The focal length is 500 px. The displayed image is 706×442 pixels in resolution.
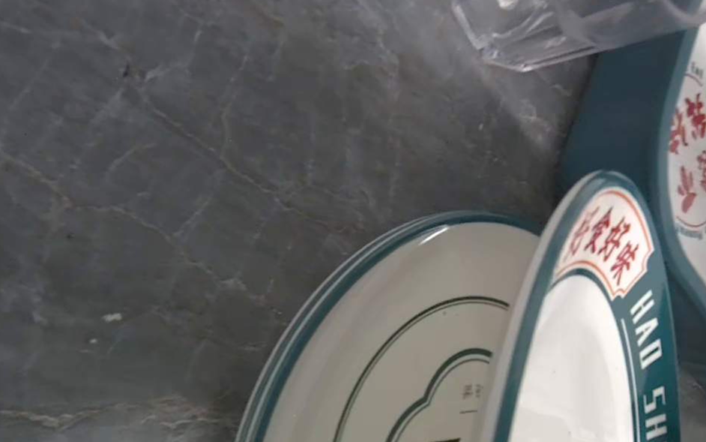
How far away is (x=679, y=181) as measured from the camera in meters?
0.289

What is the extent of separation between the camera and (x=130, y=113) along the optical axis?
0.560 ft

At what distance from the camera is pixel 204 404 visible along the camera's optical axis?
0.172m

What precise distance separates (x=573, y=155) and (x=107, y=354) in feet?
0.681

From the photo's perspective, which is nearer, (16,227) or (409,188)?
(16,227)

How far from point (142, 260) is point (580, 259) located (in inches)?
5.65

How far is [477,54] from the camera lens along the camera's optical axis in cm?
23.7

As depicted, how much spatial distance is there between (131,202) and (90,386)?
0.168 ft

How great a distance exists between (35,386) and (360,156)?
0.400 ft

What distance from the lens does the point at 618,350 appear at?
186 mm

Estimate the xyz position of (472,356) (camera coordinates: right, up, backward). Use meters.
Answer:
(0.052, -0.054, -0.204)

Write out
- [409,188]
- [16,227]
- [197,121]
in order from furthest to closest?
[409,188] > [197,121] > [16,227]

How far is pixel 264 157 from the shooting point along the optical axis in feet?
0.616

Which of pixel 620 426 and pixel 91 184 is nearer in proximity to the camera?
pixel 91 184

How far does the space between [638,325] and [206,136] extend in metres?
0.175

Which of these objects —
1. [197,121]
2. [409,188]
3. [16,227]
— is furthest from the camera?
[409,188]

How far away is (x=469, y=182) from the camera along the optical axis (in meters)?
0.230

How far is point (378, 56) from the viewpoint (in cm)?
21.2

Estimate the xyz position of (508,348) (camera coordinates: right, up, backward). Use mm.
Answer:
(26, -20, -80)

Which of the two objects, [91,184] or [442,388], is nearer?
[91,184]

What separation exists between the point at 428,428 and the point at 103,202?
0.133 metres

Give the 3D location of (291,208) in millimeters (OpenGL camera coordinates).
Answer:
(-20, 3, -190)

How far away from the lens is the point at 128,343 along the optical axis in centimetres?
16.4
